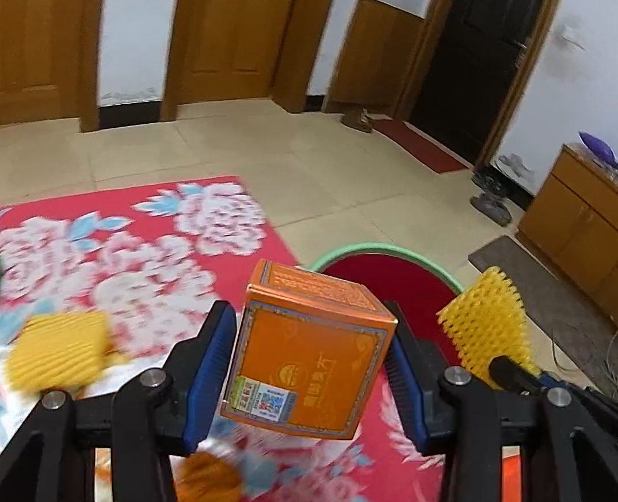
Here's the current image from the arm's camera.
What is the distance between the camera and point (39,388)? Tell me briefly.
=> About 0.17 meters.
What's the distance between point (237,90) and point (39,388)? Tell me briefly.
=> Roughly 2.29 meters.
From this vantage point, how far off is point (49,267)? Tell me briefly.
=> Maybe 0.28 meters.
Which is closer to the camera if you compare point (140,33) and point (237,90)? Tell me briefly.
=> The nearer one is point (140,33).
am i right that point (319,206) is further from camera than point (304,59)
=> nope
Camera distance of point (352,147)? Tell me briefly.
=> Approximately 2.03 meters.
